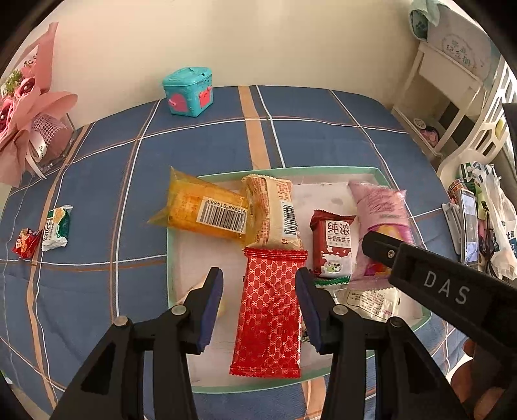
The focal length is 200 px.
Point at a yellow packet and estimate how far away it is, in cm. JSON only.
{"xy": [200, 206], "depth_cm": 17.9}
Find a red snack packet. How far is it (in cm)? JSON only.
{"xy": [266, 350], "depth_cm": 14.1}
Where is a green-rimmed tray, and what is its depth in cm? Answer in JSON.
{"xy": [191, 253], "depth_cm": 21.5}
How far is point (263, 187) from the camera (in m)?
0.211
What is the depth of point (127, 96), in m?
0.340
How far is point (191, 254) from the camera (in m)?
0.214
